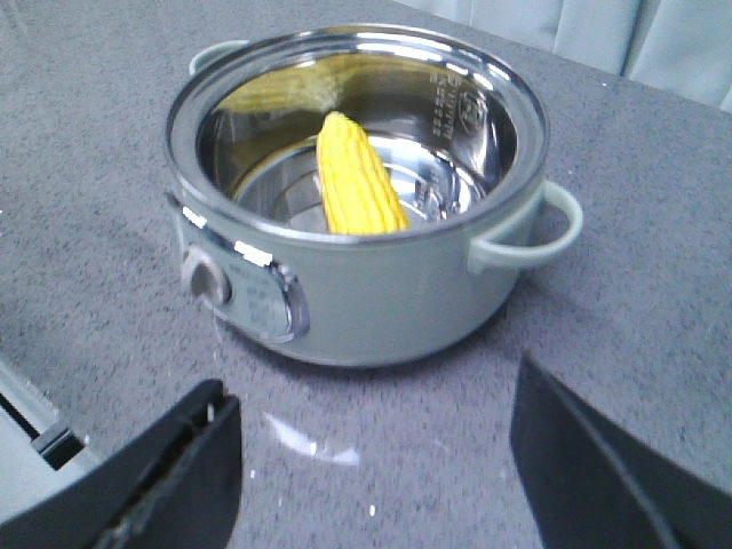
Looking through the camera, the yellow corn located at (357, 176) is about 14.8 inches away.
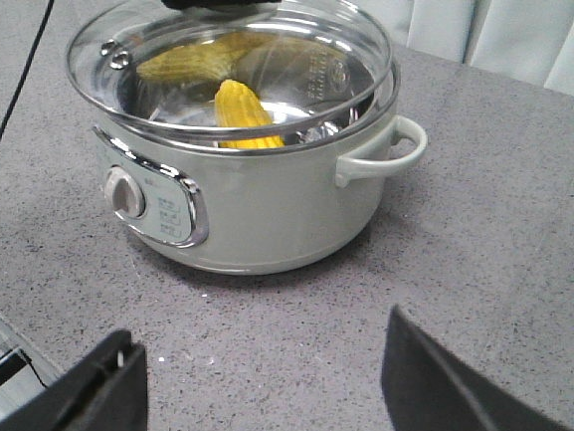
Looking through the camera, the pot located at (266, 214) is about 13.2 inches away.
